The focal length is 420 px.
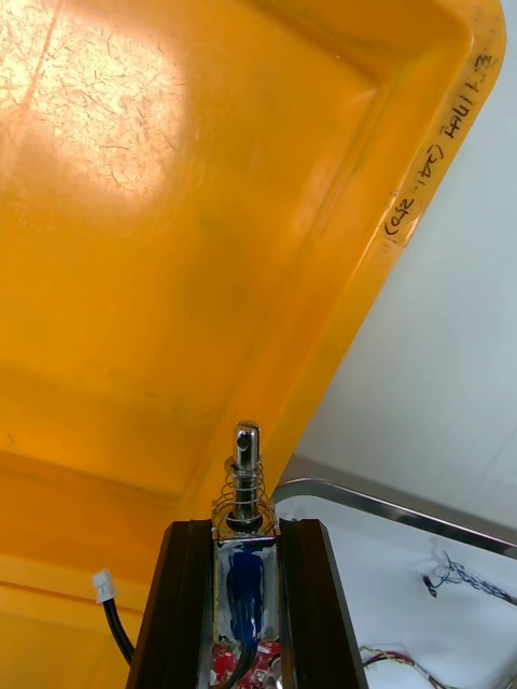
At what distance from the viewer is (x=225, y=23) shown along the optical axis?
0.20 meters

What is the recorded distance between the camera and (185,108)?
208 millimetres

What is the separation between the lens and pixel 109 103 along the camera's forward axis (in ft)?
0.66

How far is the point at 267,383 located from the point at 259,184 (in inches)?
4.12

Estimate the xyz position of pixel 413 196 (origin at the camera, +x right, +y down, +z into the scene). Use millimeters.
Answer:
(67, -56, 170)

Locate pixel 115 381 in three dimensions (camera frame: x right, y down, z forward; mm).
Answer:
(-76, 27, 244)

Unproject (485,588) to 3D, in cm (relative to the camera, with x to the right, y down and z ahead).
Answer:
(19.4, 20.8, 34.2)

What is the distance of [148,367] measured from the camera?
0.800ft

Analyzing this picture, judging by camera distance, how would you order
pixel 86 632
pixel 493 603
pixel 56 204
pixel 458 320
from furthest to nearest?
pixel 493 603
pixel 86 632
pixel 458 320
pixel 56 204

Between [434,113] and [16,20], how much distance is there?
0.610ft

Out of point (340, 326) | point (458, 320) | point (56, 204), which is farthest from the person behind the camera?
point (458, 320)

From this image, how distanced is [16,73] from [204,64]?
8.7cm

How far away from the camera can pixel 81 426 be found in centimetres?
24.9

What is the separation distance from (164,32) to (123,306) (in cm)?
13.4

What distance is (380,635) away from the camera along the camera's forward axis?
0.34 meters

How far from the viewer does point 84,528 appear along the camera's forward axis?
22.5cm

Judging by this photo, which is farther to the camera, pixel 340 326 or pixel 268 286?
pixel 268 286

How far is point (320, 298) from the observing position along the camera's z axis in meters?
0.19

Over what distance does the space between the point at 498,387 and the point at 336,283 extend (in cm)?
17.6

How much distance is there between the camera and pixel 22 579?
0.20 m

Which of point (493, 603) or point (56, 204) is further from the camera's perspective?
point (493, 603)

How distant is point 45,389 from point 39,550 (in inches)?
3.28

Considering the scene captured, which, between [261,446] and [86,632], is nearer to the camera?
[261,446]
